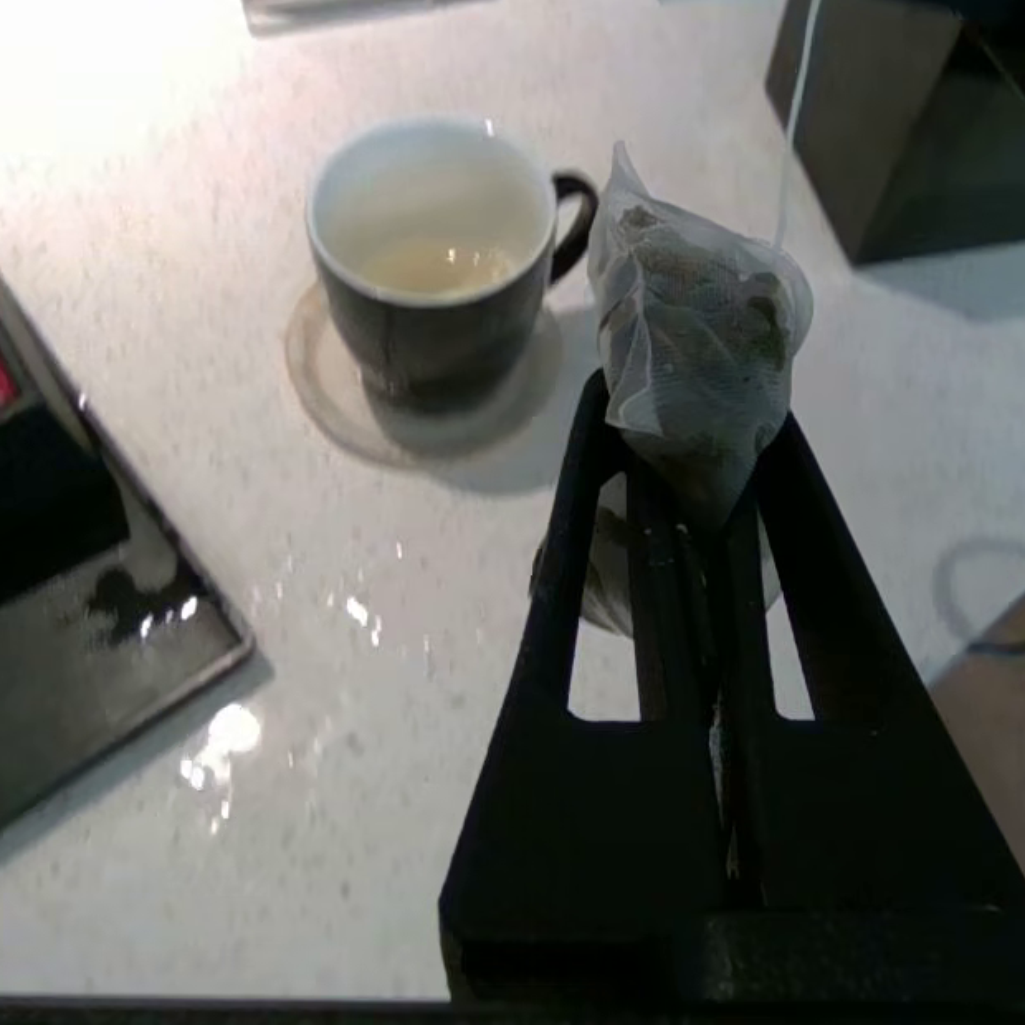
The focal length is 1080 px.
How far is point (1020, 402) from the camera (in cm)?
49.2
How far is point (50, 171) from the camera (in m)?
0.513
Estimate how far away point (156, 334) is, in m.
0.472
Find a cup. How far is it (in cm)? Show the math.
Position in the image: (442, 253)
Edge pixels: (359, 366), (499, 132)
Apparent size = sqrt((499 - 359)**2 + (366 - 132)**2) = 273 px
Actual size ~ 10.5 cm
Depth = focal length * actual size / apparent size = 1080 * 10.5 / 273 = 41.5 cm
